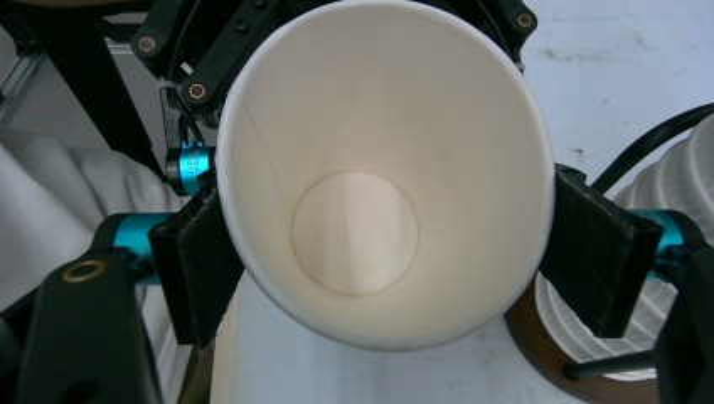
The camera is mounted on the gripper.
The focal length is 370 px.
Looking at the spot at pixel (474,128) and the spot at pixel (596,350), what sits nearer the lens is the spot at pixel (474,128).
The estimated distance from the spot at pixel (207,335) to the spot at pixel (485,253) is 67 mm.
Of the spot at pixel (687,81) and the spot at pixel (485,253), the camera is farther from the spot at pixel (687,81).
Going straight from the spot at pixel (687,81) to the spot at pixel (494,59) covers 377 mm.
As for the spot at pixel (181,76) and the spot at pixel (494,59), the farther away is the spot at pixel (181,76).
The image puts the spot at pixel (207,335) at a depth of 77 mm.
The spot at pixel (474,128) lies at a distance from the spot at pixel (596,350) of about 149 mm.
